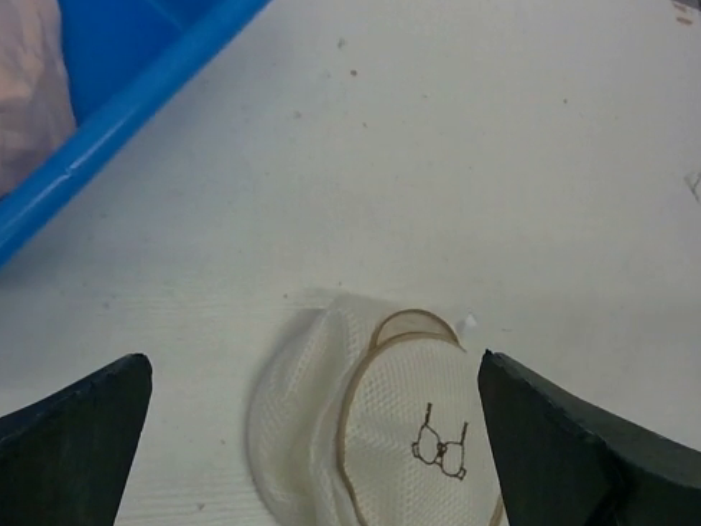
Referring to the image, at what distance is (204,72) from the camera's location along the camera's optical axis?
414 mm

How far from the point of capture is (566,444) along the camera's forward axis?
9.4 cm

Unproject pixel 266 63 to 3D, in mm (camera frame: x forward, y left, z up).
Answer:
(438, 66, 155)

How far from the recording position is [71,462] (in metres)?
0.102

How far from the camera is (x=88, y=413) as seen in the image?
10.9cm

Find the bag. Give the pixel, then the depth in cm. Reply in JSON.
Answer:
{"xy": [313, 367], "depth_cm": 36.7}

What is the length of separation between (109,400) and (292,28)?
15.81 inches

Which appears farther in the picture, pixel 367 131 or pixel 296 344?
pixel 367 131

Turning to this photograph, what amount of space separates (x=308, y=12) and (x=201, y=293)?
254 millimetres

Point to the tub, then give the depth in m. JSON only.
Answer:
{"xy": [102, 151], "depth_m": 0.248}

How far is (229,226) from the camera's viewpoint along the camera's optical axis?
1.295 feet

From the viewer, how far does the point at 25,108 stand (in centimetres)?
30.7

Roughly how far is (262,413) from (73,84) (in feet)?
0.818

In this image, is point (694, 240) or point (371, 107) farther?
point (694, 240)

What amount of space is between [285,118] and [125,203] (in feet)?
0.452

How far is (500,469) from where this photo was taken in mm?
133

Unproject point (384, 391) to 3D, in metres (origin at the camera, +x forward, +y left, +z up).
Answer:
(0.356, -0.022, -0.082)

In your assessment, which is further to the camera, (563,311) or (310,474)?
(563,311)

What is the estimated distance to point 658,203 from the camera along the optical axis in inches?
24.00
